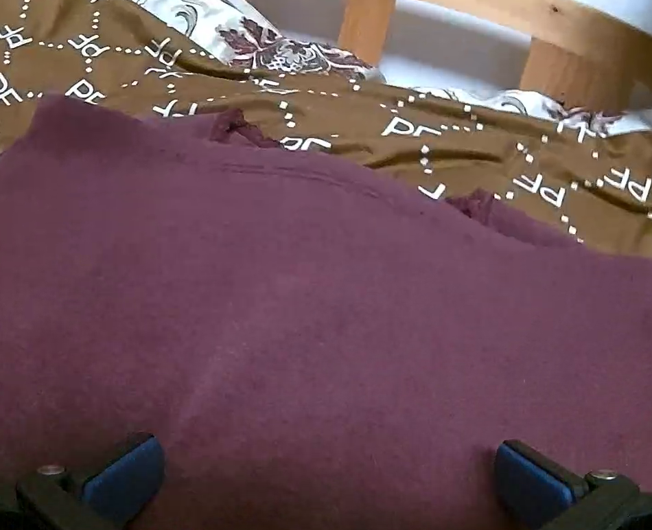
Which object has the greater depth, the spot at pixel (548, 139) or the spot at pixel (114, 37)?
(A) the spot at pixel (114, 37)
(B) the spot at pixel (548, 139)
A
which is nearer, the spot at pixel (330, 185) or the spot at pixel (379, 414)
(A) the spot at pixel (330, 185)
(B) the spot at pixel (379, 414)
B
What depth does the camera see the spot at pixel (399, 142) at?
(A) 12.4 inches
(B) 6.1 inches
A
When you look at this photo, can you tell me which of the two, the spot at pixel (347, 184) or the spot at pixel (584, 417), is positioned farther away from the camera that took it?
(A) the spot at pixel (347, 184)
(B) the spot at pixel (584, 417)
A
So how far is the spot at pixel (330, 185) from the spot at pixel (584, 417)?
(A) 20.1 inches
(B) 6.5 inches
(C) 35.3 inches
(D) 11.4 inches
B
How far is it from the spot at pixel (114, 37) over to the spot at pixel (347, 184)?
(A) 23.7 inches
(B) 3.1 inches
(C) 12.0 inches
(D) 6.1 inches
C
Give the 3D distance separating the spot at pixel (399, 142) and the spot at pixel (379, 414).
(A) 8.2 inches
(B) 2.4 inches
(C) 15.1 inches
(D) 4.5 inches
A
